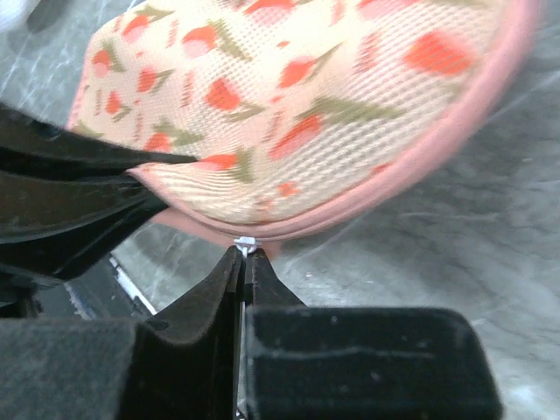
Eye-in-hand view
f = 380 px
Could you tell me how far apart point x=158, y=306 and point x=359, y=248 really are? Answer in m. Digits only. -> 0.175
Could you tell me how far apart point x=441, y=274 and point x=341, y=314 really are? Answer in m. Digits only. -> 0.180
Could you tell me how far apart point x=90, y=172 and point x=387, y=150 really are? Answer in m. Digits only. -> 0.106
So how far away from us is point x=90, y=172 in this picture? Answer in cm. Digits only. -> 13.8
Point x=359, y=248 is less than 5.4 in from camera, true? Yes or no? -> no
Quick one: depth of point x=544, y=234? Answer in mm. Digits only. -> 174
